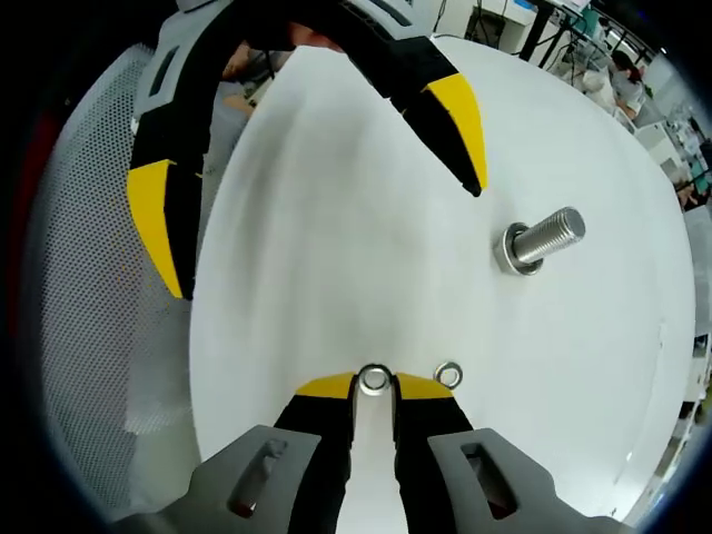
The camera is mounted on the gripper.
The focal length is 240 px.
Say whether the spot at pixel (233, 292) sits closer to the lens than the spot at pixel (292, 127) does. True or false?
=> true
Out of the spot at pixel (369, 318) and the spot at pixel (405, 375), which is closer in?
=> the spot at pixel (405, 375)
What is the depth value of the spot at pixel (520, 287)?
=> 5.5 inches
